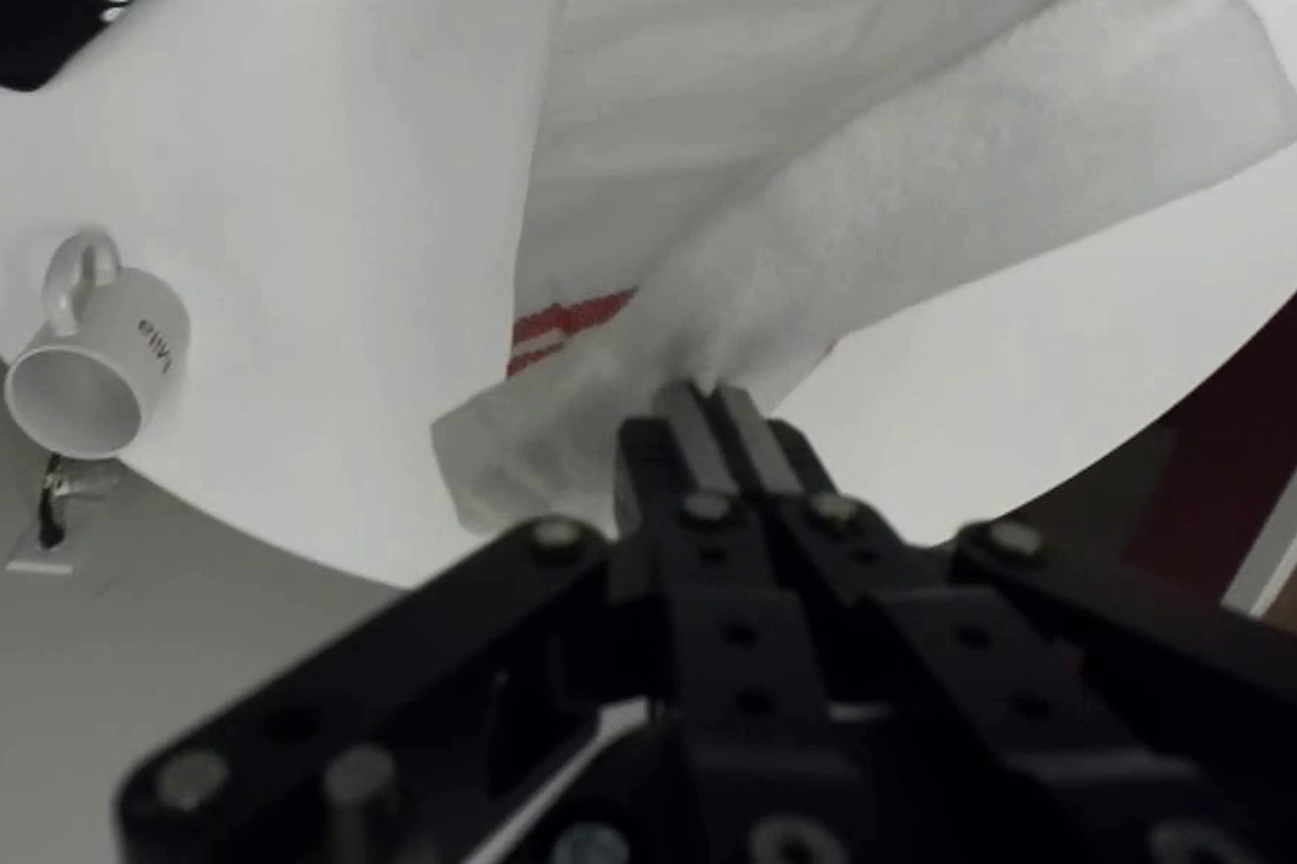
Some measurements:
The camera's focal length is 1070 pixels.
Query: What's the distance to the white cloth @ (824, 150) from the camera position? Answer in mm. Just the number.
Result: 159
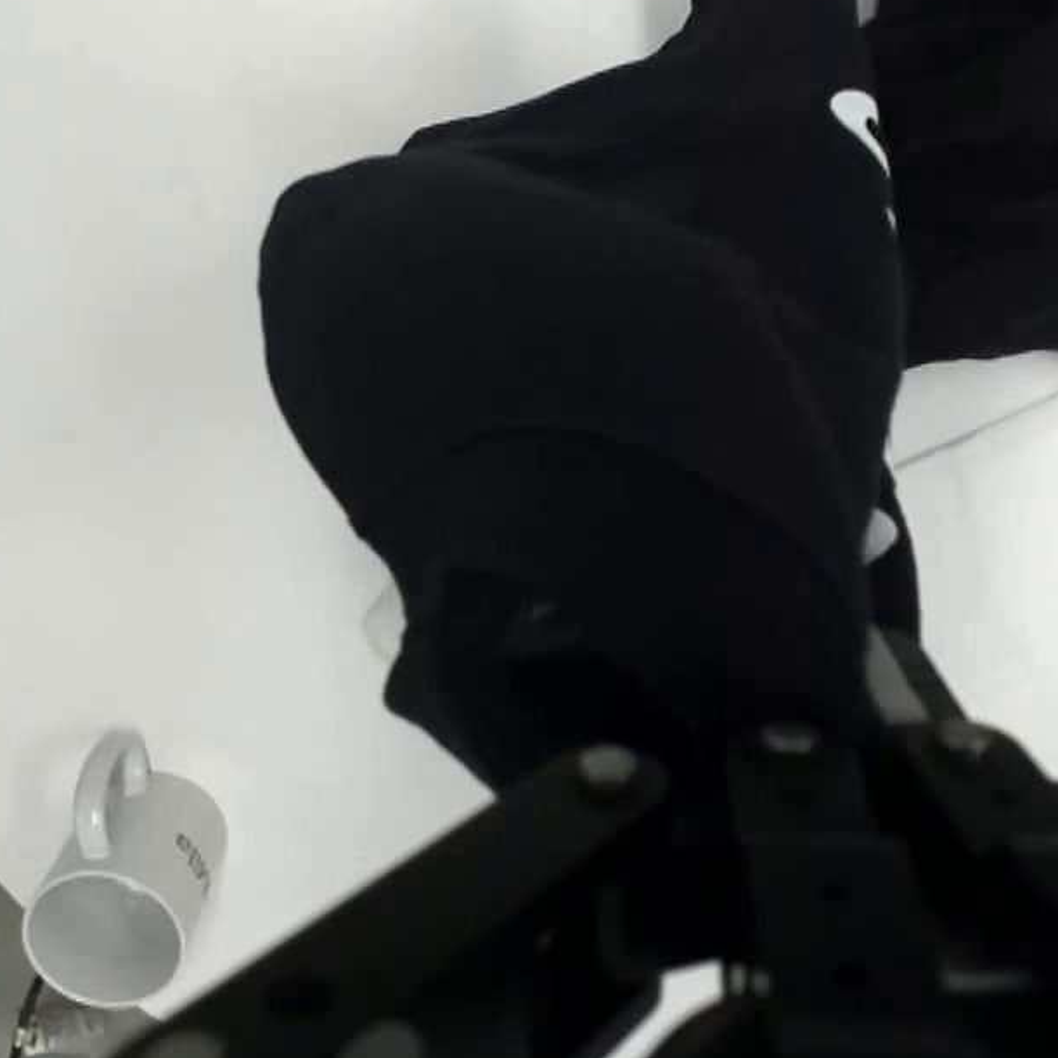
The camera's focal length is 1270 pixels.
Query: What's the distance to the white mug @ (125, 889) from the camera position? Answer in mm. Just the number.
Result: 690
